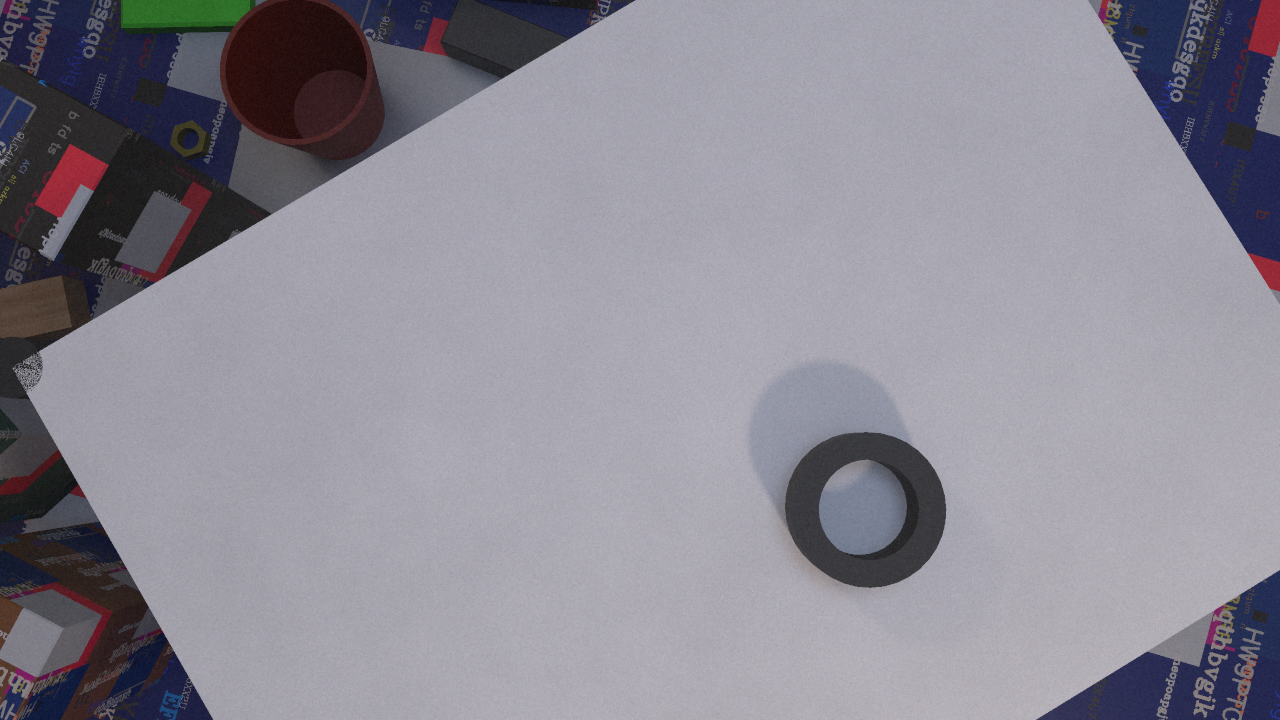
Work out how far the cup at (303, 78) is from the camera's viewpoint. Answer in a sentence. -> The distance between the lens and the cup at (303, 78) is 76.4 centimetres.
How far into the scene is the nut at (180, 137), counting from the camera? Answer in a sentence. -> Relative to the camera, the nut at (180, 137) sits at a depth of 76.7 centimetres.
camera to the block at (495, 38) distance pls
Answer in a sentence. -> Seen from the camera, the block at (495, 38) lies at a depth of 74.6 centimetres.
